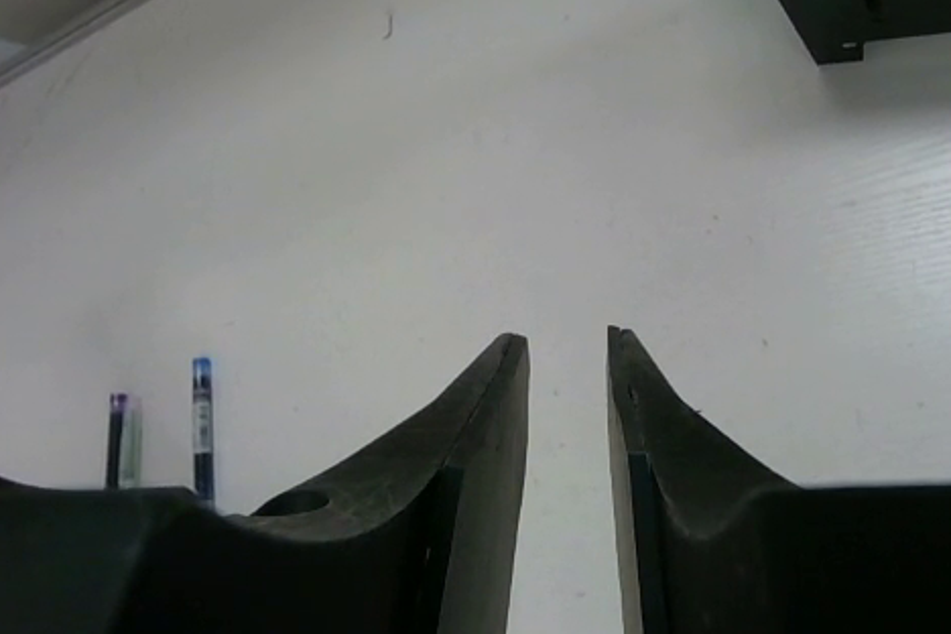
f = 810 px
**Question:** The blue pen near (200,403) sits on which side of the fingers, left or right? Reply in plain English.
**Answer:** To center on the blue pen near (200,403), the arm must translate left.

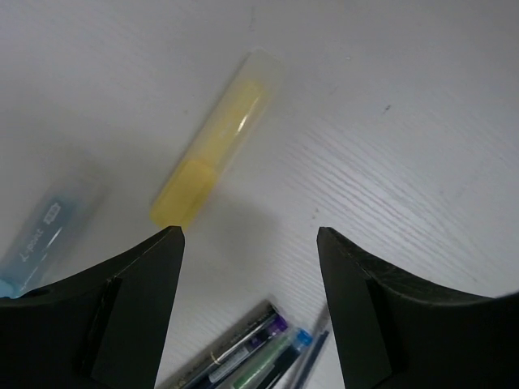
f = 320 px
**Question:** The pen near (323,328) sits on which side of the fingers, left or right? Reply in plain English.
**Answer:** To center on the pen near (323,328), the arm must translate right.

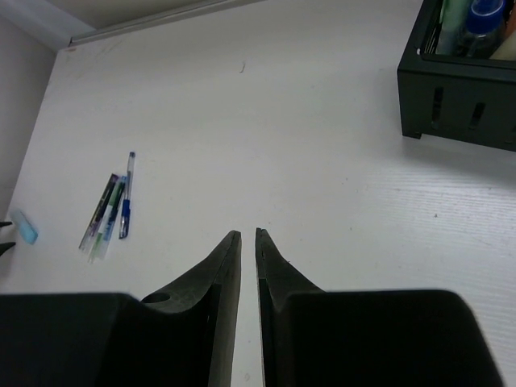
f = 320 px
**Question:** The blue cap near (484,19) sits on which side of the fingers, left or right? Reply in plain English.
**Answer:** To center on the blue cap near (484,19), the arm must translate right.

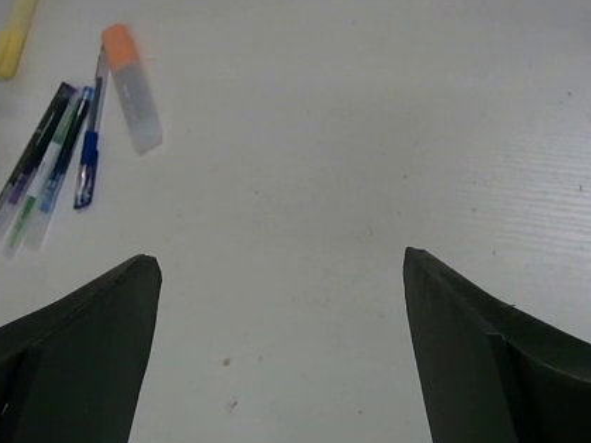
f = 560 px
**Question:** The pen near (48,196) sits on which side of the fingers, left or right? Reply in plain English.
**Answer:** To center on the pen near (48,196), the arm must translate left.

